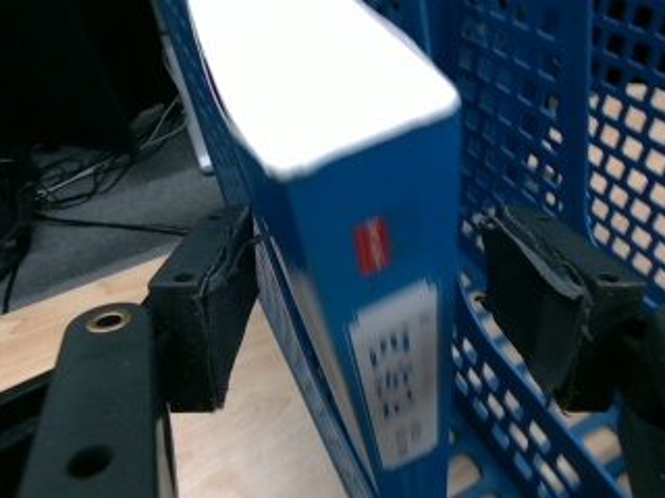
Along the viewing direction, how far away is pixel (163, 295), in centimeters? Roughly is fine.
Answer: 8 centimeters.
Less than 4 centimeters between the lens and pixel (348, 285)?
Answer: No.
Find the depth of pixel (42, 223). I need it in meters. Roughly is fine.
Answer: 1.53 meters.
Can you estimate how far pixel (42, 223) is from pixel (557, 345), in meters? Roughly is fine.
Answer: 1.78 meters.
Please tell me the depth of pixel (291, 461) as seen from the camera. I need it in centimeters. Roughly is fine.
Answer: 27 centimeters.
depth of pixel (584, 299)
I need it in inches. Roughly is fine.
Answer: 3 inches.
